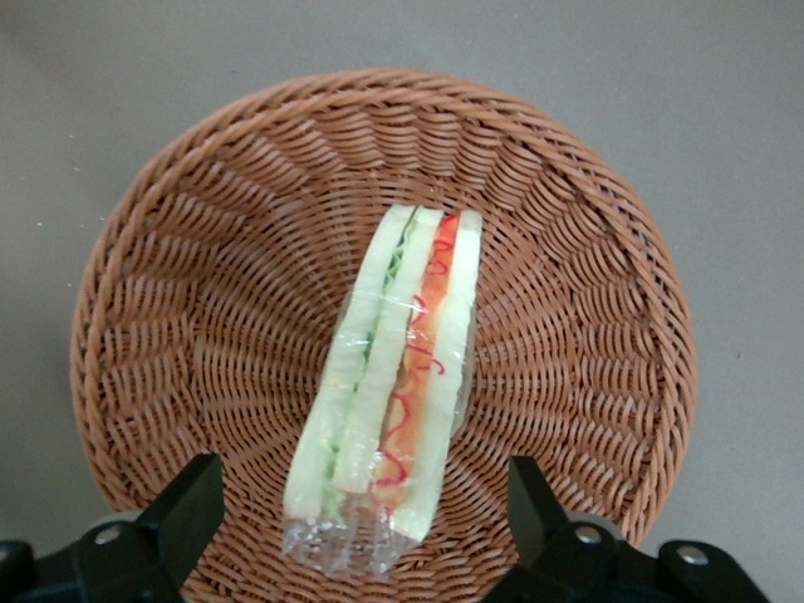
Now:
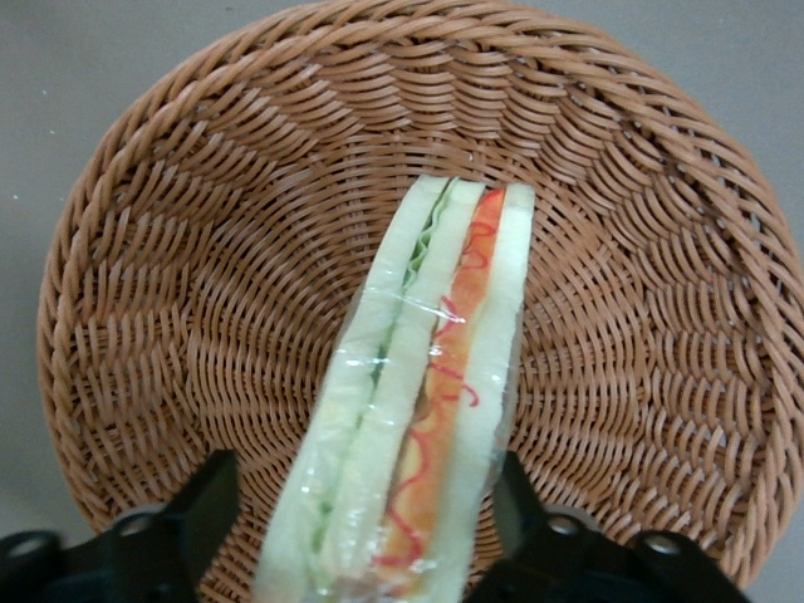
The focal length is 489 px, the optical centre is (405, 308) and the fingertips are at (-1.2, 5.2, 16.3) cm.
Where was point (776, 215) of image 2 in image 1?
[655, 232]
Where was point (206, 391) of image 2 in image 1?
[210, 389]
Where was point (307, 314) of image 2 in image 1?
[299, 319]
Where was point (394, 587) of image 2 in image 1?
[388, 499]
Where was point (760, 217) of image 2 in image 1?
[644, 234]
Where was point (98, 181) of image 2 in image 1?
[134, 209]
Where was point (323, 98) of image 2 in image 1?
[315, 144]
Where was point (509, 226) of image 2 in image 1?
[463, 243]
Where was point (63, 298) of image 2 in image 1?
[98, 305]
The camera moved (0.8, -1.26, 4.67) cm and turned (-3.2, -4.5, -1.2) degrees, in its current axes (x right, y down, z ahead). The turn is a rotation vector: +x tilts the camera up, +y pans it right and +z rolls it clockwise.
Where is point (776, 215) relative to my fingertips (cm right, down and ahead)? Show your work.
Same point in image 1: (655, 232)
Lens distortion: small
With the camera's turn undone = (655, 232) rotated by (3.2, 4.5, 1.2) degrees = (710, 206)
Parallax in x = 710 - 776 = -66 px
Pixels from centre = 710 - 405 = 305 px
Depth = (focal length · move right - pixels from centre · move ahead) / parallax = (489 · 0.8 - 305 · 4.67) / (-66) = (391.2 - 1424.35) / (-66) = -1033.15 / (-66) = 15.7 cm
Right of the camera ≈ 12.1 cm
Down from the camera ≈ -3.0 cm
From the fingertips = (right, down, depth) - fingertips = (12.1, -3.0, 15.7) - (-1.2, 5.2, 16.3) = (13.3, -8.2, -0.6) cm
Between the fingers? no
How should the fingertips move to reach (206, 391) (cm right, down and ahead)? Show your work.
Same point in image 1: (210, 389)
Lens distortion: small
With the camera's turn undone = (210, 389) rotated by (3.2, 4.5, 1.2) degrees = (253, 356)
Parallax in x = 253 - 206 = 47 px
Pixels from centre = 253 - 405 = -152 px
Depth = (focal length · move right - pixels from centre · move ahead) / parallax = (489 · 0.8 - (-152) · 4.67) / 47 = (391.2 - (-709.84)) / 47 = 1101.04 / 47 = 23.4 cm
Right of the camera = (x - centre x) · depth / focal length = (206 - 405) · 23.4 / 489 = -9.5 cm
Down from the camera = (y - centre y) · depth / focal length = (391 - 308) · 23.4 / 489 = 4.0 cm
From the fingertips = (right, down, depth) - fingertips = (-9.5, 4.0, 23.4) - (-1.2, 5.2, 16.3) = (-8.3, -1.2, 7.1) cm
Between the fingers? no
